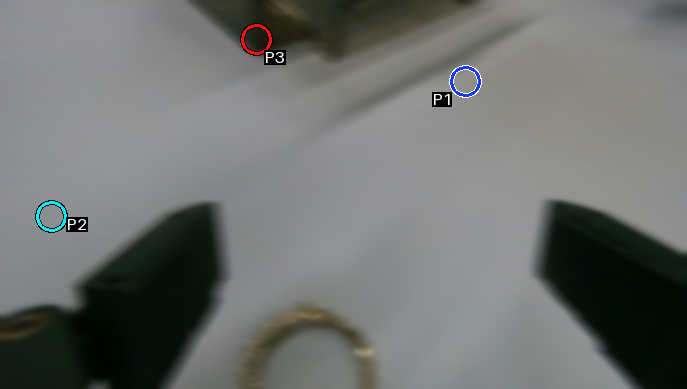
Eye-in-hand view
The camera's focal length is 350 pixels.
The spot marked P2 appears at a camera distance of 14.8 cm.
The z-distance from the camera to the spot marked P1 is 24.1 cm.
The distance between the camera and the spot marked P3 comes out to 22.1 cm.
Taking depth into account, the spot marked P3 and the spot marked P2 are 14.7 cm apart.
